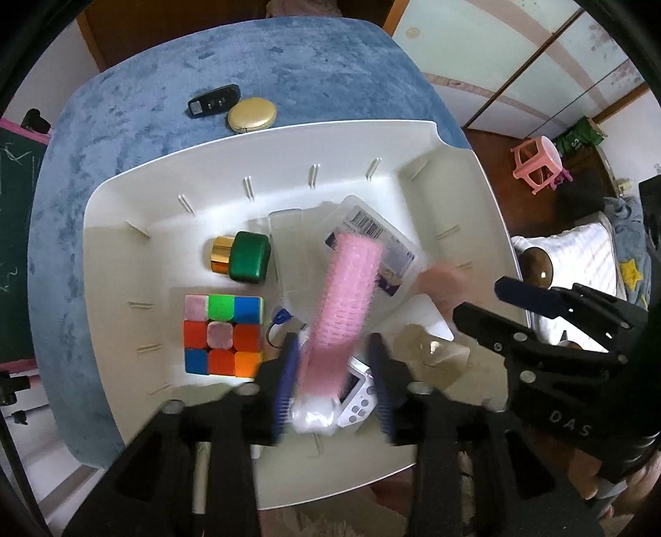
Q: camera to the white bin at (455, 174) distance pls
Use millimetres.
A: 199 millimetres
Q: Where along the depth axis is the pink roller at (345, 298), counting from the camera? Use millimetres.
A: 111 millimetres
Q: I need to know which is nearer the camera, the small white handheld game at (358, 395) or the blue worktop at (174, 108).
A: the small white handheld game
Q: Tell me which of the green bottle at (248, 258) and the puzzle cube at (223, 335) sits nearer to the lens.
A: the puzzle cube
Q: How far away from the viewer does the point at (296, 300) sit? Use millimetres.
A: 212 millimetres
